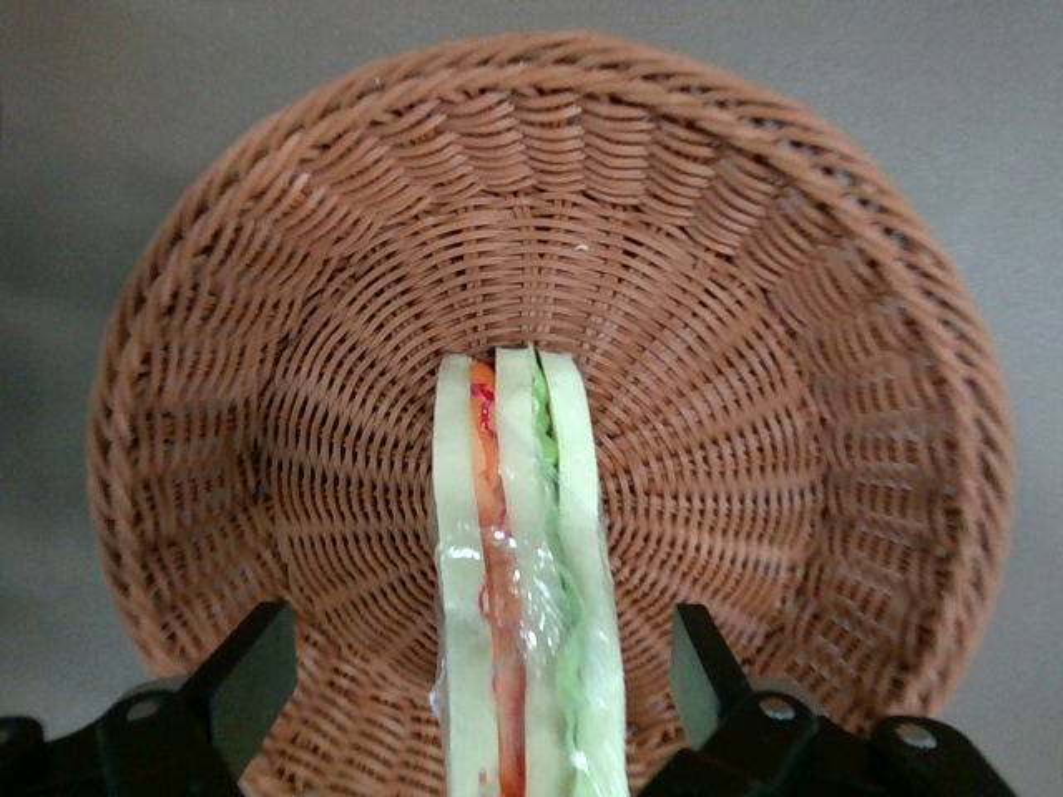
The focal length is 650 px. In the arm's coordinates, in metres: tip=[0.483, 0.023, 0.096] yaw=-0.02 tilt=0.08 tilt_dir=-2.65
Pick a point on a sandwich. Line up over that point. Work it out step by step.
Sandwich: pixel (522, 573)
Going straight down, the gripper lands at: (496, 583)
Gap right in the picture ~ 0.007 m
Gap up in the picture ~ 0.001 m
Picture right, in the arm's axes = (cos(yaw), sin(yaw)) = (cos(-0.02), sin(-0.02)) = (1.000, -0.020)
Picture up, in the arm's axes = (-sin(yaw), cos(yaw)) = (0.020, 1.000)
Move = gap right * picture right + gap up * picture up = 0.007 * (1.000, -0.020) + 0.001 * (0.020, 1.000) = (0.007, 0.001) m
Goal = tip + move = (0.483, 0.023) + (0.007, 0.001) = (0.490, 0.024) m
Length of the move = sqrt(0.007**2 + 0.001**2) = 0.007 m
Already lined up (within 0.02 m)? 0.007 < 0.02, so yes
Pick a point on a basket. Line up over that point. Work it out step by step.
Basket: pixel (781, 415)
Going straight down, the gripper lands at: (496, 583)
Gap right in the picture ~ 0.096 m
Gap up in the picture ~ 0.032 m
Picture right, in the arm's axes = (cos(yaw), sin(yaw)) = (cos(-0.02), sin(-0.02)) = (1.000, -0.020)
Picture up, in the arm's axes = (-sin(yaw), cos(yaw)) = (0.020, 1.000)
Move = gap right * picture right + gap up * picture up = 0.096 * (1.000, -0.020) + 0.032 * (0.020, 1.000) = (0.097, 0.030) m
Goal = tip + move = (0.483, 0.023) + (0.097, 0.030) = (0.580, 0.053) m
Length of the move = sqrt(0.097**2 + 0.030**2) = 0.102 m
Already lined up (within 0.02 m)? 0.102 >= 0.02, so no
